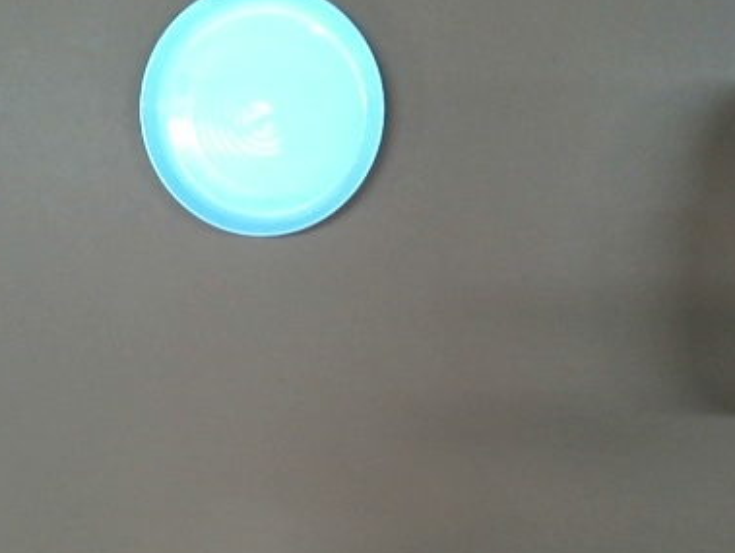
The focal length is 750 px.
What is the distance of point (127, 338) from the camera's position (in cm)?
60.7

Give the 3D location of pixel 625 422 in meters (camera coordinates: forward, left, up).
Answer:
(0.614, -0.209, -0.119)

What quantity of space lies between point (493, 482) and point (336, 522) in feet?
0.447

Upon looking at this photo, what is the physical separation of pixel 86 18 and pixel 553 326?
0.437 m

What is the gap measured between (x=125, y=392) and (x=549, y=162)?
388 millimetres

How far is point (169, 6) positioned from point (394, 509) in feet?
1.439

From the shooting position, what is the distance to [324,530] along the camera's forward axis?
62.3 centimetres

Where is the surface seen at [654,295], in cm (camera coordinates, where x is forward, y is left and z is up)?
(60.4, -22.5, -1.6)

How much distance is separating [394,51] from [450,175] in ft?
0.336

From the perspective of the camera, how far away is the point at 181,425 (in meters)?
0.614

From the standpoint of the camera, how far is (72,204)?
59.6 centimetres

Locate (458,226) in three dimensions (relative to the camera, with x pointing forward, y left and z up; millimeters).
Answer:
(599, -70, 38)

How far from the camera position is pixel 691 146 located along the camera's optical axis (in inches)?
23.36

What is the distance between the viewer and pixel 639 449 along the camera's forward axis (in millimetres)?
616

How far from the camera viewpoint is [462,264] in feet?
1.974

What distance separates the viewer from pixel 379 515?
2.038 feet

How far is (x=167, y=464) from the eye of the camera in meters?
0.617

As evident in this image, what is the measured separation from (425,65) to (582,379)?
0.906ft
